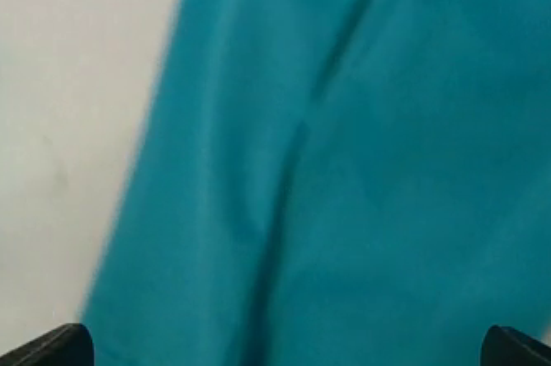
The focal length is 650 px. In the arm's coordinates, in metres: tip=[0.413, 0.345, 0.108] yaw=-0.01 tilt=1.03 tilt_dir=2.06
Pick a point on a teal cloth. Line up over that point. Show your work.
Teal cloth: pixel (439, 60)
Spot straight below the gripper: (443, 301)
Error right in the image ≈ -0.001 m
Error up in the image ≈ 0.081 m
Image right, in the arm's axes = (cos(yaw), sin(yaw)) = (cos(-0.01), sin(-0.01)) = (1.000, -0.010)
Image up, in the arm's axes = (-sin(yaw), cos(yaw)) = (0.010, 1.000)
Move = error right × image right + error up × image up = -0.001 × (1.000, -0.010) + 0.081 × (0.010, 1.000) = (0.000, 0.081) m
Goal = tip + move = (0.413, 0.345) + (0.000, 0.081) = (0.413, 0.426) m
Distance to move = √(0.000² + 0.081²) = 0.081 m
Lined up already (within 0.02 m)? 0.081 ≥ 0.02, so no
